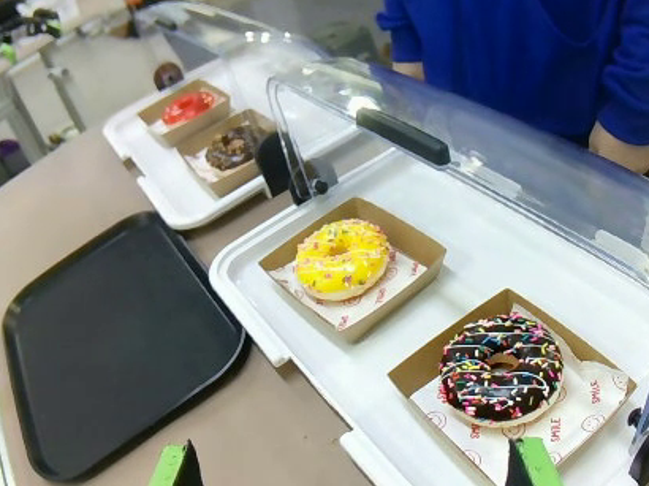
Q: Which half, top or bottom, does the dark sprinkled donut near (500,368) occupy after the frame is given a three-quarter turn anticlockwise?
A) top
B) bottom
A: B)
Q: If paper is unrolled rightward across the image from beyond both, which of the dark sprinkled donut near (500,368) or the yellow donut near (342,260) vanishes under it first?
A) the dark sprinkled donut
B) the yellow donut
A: B)
